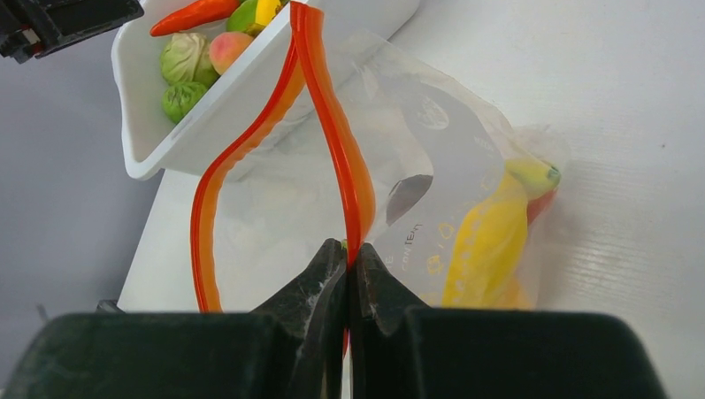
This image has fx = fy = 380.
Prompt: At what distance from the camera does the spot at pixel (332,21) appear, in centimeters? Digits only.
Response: 39.7

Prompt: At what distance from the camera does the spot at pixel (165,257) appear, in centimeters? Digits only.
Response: 63.0

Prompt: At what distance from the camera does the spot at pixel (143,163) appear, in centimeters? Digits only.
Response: 44.8

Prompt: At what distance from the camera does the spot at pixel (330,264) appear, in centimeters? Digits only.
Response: 11.6

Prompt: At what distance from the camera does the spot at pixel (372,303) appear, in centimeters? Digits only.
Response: 8.4

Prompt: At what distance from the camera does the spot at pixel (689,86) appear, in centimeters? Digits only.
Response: 30.0

